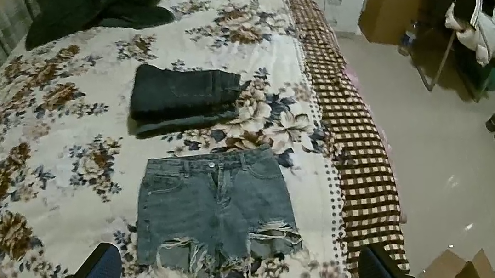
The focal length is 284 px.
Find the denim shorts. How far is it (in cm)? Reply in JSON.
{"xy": [215, 208], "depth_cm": 75.2}
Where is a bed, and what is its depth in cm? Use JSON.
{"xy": [66, 146], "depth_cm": 87.7}
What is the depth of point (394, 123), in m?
1.575
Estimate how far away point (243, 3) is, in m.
1.337
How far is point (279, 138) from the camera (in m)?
0.855
